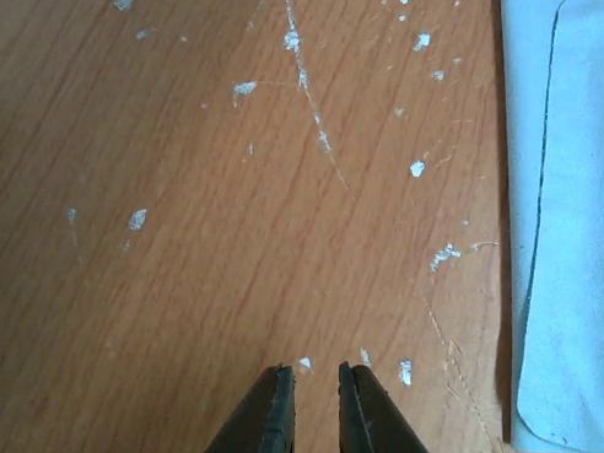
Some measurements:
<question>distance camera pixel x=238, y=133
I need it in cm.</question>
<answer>13.9</answer>
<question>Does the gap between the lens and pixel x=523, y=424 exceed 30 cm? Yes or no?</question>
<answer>No.</answer>
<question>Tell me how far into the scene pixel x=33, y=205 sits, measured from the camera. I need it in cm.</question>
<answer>13.3</answer>
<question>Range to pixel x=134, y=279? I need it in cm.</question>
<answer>13.1</answer>
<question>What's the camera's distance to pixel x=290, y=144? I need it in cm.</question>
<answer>13.9</answer>
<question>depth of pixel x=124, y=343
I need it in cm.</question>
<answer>12.7</answer>
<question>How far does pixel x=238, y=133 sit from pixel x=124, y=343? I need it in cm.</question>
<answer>6.5</answer>
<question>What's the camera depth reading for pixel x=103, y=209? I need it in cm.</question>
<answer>13.4</answer>
